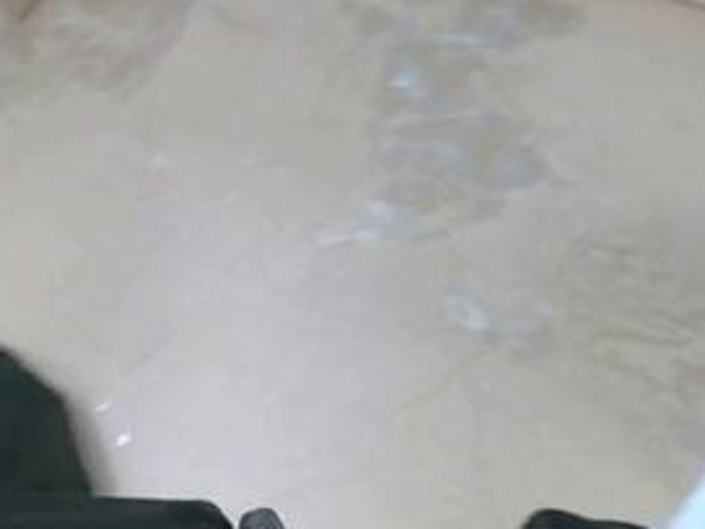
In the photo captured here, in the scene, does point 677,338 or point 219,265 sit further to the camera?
point 219,265

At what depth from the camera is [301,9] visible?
0.582m

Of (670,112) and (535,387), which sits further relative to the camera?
(670,112)

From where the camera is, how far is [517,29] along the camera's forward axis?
0.550m

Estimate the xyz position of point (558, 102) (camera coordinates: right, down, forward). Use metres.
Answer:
(0.099, -0.077, 0.529)

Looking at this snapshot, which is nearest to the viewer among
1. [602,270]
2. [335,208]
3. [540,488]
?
[540,488]

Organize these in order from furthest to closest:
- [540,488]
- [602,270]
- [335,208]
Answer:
[335,208] → [602,270] → [540,488]

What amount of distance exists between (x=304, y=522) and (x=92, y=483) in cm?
11.3

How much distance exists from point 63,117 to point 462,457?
302 mm

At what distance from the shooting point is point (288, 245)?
52.8 cm

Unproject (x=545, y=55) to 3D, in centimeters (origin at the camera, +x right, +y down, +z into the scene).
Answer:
(9.4, -10.1, 54.1)

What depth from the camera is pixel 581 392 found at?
470 millimetres

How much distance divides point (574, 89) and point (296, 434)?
21.7 centimetres

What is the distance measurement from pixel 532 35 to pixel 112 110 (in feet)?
0.752

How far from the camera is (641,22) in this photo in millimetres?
537

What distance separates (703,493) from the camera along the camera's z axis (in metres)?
0.256

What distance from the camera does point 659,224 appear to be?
1.622 feet

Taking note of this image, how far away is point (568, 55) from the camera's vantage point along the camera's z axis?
0.538 meters

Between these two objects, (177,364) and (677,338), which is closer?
(677,338)

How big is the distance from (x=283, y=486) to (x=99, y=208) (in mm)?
191

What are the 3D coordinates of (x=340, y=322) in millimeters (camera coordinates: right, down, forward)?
(-7, 29, 506)

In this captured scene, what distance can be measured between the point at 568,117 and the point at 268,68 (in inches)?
6.37

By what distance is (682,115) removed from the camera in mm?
513
